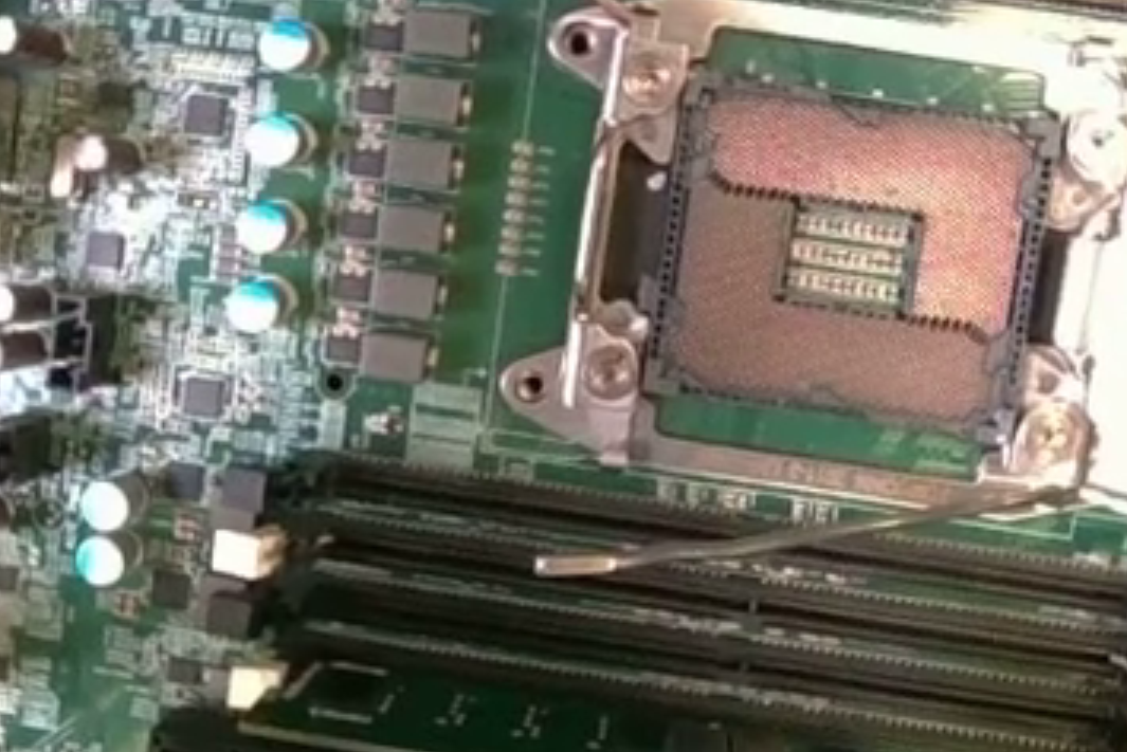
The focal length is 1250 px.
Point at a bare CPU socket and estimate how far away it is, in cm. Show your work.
Position in the image: (846, 261)
Endpoints: (668, 233), (1026, 282)
Apparent size = sqrt((1026 - 668)**2 + (282 - 233)**2) = 361 px
Physical size ~ 5.8 cm
Depth = focal length * physical size / apparent size = 1250 * 5.8 / 361 = 20.1 cm
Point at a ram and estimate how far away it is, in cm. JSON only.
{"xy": [560, 728], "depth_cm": 19.3}
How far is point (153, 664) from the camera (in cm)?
21.2
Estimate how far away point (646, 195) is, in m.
0.201
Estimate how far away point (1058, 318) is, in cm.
19.6
